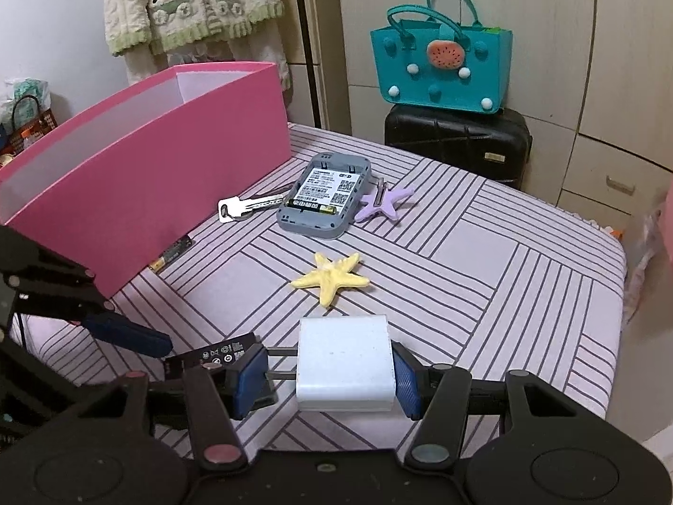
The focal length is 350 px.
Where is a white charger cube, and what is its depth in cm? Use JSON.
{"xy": [344, 362], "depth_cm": 13.1}
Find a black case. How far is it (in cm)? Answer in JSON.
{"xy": [458, 144], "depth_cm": 72.6}
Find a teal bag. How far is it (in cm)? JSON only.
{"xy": [440, 64], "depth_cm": 63.6}
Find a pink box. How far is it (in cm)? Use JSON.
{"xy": [142, 187], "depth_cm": 24.3}
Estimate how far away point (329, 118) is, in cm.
122.1
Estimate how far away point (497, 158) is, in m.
0.698
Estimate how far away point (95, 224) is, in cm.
22.0
